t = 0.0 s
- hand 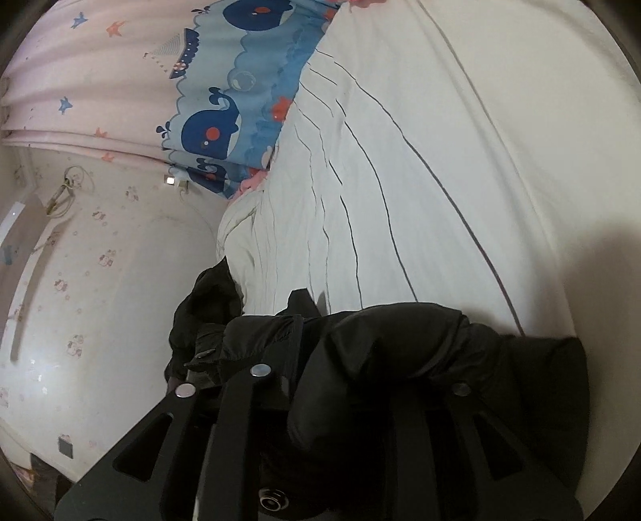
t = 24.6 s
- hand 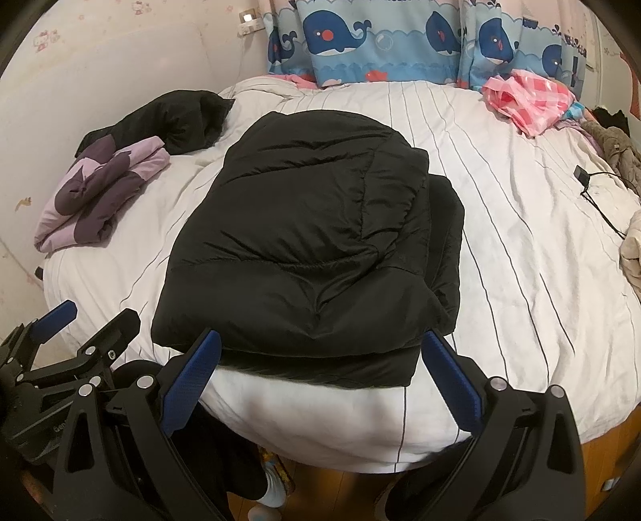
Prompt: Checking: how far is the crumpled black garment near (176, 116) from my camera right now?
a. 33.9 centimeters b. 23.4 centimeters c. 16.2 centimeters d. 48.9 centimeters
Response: d.

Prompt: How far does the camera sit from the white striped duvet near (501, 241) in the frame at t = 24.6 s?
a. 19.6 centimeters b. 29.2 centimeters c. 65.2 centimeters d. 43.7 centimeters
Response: b.

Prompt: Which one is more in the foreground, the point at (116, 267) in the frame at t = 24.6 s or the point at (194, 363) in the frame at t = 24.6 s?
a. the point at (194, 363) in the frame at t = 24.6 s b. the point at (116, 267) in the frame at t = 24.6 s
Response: a.

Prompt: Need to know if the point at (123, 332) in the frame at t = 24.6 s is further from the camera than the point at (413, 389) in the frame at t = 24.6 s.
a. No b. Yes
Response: a.

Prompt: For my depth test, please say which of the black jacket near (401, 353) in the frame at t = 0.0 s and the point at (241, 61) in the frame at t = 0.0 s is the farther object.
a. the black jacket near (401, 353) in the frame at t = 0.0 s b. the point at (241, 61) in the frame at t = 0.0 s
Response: b.

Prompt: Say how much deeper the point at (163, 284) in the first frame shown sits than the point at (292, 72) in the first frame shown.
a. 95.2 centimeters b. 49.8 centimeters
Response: b.

